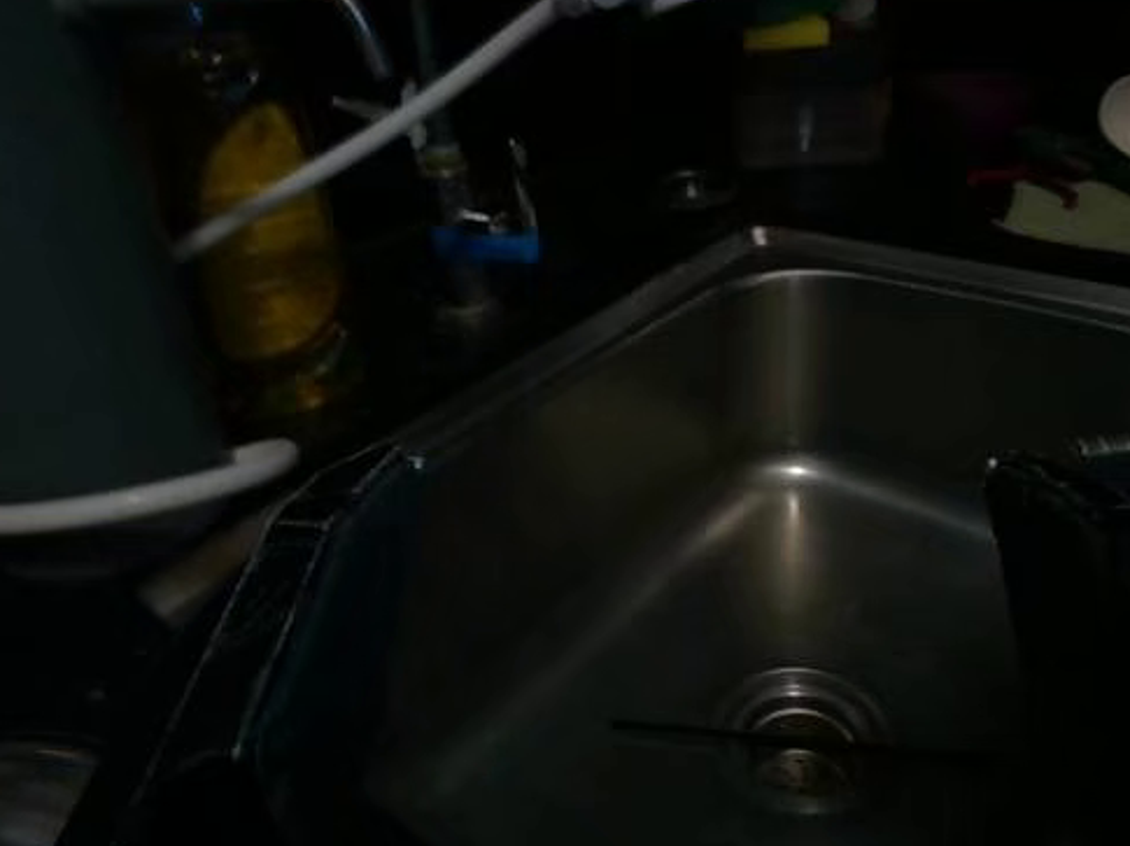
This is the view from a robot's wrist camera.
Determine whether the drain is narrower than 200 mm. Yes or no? yes
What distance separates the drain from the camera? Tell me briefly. 606 mm.
